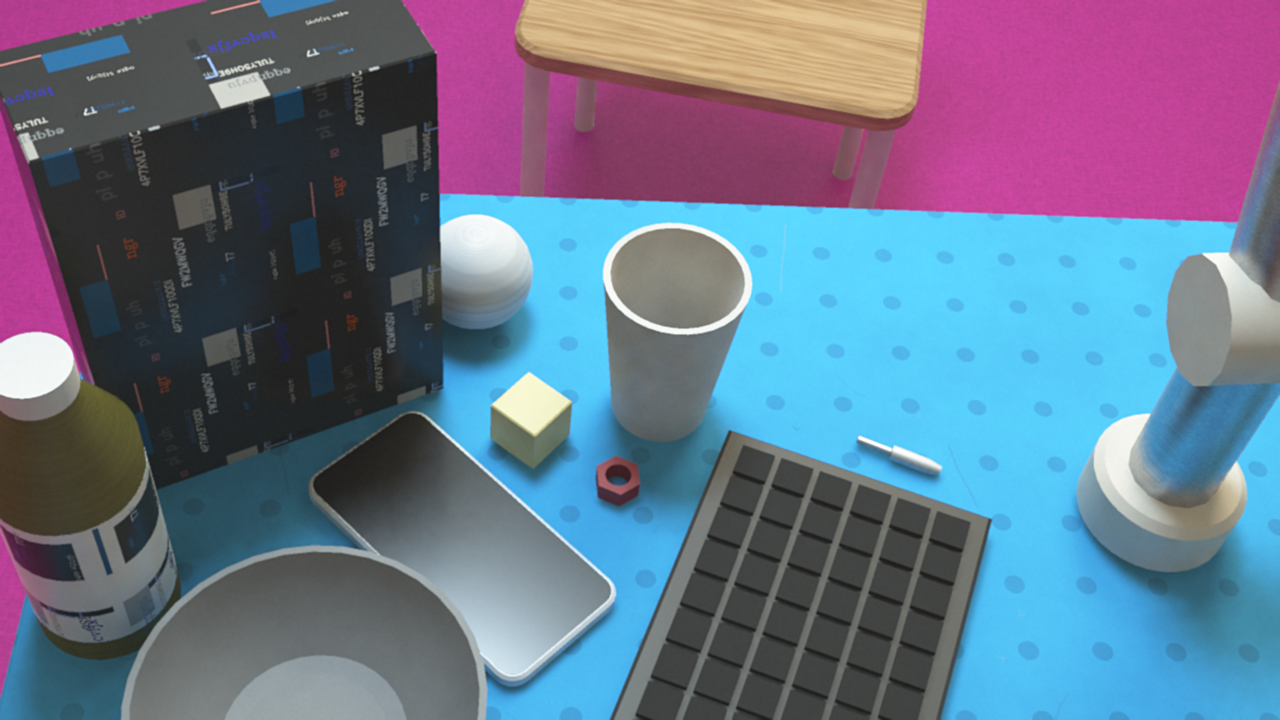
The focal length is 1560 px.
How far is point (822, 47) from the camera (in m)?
1.71
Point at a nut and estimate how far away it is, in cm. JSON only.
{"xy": [621, 471], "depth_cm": 73.8}
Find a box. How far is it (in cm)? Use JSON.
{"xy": [239, 216], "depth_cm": 61.5}
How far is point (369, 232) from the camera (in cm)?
65.8
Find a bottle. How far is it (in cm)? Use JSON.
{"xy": [79, 505], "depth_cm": 57.6}
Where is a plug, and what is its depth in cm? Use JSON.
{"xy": [903, 457], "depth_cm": 75.5}
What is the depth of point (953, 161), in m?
2.29
